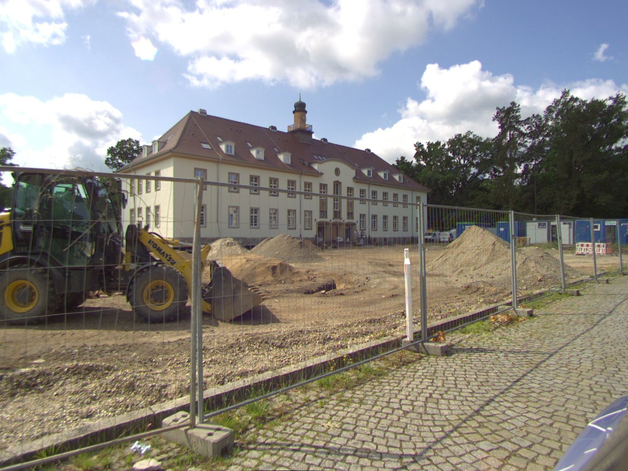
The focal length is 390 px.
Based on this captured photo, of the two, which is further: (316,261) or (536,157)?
(536,157)

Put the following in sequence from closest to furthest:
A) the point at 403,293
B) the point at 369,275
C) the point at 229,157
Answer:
the point at 403,293 < the point at 369,275 < the point at 229,157

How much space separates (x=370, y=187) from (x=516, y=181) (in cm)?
2544

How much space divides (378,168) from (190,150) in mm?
36980

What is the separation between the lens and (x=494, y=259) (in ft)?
56.4

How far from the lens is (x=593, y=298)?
9.38m

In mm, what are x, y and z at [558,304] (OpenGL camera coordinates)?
(5151, -1400, -8631)

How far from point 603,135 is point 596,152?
2662mm

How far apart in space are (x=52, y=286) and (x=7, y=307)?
746mm

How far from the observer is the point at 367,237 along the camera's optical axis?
201 ft

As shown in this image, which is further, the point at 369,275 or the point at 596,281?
the point at 369,275

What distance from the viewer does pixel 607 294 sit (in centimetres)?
999

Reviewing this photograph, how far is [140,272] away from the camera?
6521mm

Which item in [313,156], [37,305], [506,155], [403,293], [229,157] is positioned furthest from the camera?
[506,155]

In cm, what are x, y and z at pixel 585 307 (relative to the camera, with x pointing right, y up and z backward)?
(552, -140, -837)

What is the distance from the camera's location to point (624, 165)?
191 ft

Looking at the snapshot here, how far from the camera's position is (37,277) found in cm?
608

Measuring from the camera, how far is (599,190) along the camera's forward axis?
58.7m

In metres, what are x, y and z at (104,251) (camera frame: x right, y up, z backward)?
(-3.63, -0.27, -6.52)

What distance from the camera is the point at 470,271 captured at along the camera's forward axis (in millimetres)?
17500

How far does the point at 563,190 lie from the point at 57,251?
69.4 m

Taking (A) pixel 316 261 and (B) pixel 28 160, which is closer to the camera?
(B) pixel 28 160

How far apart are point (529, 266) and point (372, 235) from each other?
47.0 meters
